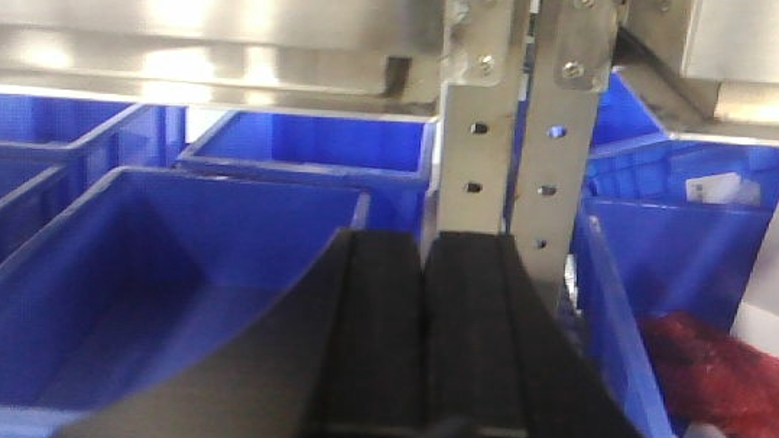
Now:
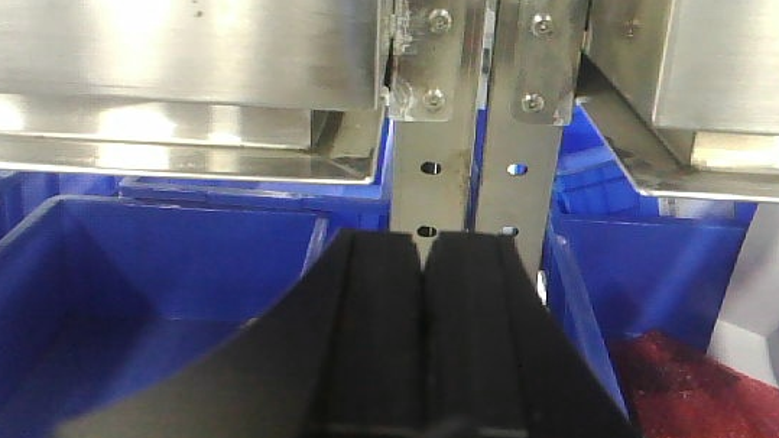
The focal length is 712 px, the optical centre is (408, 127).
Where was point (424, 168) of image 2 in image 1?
[473, 129]
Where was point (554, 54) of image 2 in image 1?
[594, 25]
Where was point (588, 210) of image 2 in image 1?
[618, 193]
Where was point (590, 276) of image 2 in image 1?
[618, 257]
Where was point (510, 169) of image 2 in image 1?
[551, 132]
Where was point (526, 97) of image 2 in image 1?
[567, 65]
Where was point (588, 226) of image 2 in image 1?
[618, 208]
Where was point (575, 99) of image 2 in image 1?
[612, 67]
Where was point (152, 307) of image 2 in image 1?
[203, 273]
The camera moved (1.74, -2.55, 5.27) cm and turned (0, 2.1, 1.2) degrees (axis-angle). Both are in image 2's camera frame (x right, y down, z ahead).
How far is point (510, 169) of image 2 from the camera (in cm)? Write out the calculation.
Match in image 1: (551, 132)
Lens distortion: small
Without the rotation = (551, 132) rotated by (0, -2.1, -1.2) degrees = (524, 129)
Disparity in y = 129 - 169 = -40 px
Pixels from centre = 129 - 127 = 2 px
Depth = (focal length × move down - pixels from centre × move ahead) / disparity = (712 × (-2.55) - 2 × 5.27) / (-40) = (-1815.6 - 10.54) / (-40) = -1826.14 / (-40) = 45.7 cm
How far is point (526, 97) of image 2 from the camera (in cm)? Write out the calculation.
Match in image 1: (567, 65)
Lens distortion: small
Without the rotation = (567, 65) rotated by (0, -2.1, -1.2) degrees = (538, 62)
Disparity in y = 62 - 97 = -35 px
Pixels from centre = 62 - 127 = -65 px
Depth = (focal length × move down - pixels from centre × move ahead) / disparity = (712 × (-2.55) - (-65) × 5.27) / (-35) = (-1815.6 - (-342.55)) / (-35) = -1473.05 / (-35) = 42.1 cm
